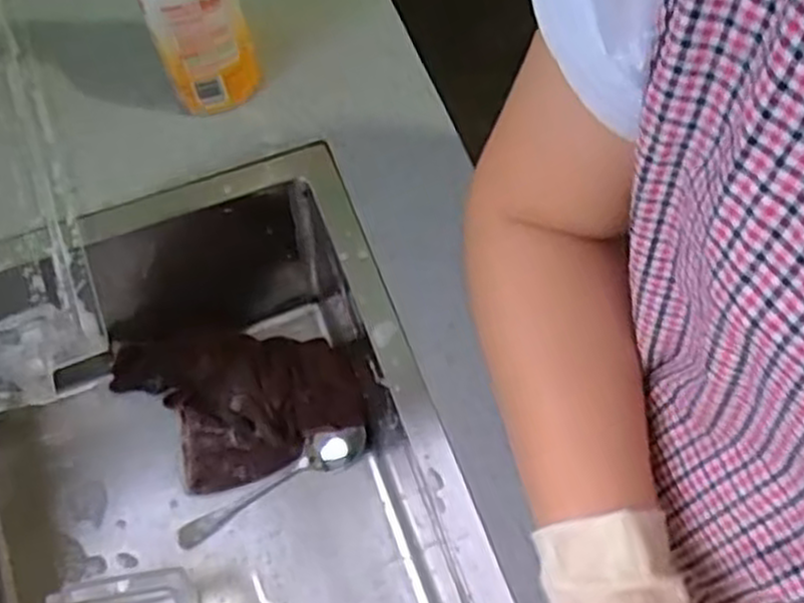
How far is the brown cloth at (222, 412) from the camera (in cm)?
71.2
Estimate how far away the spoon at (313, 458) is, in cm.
69.0
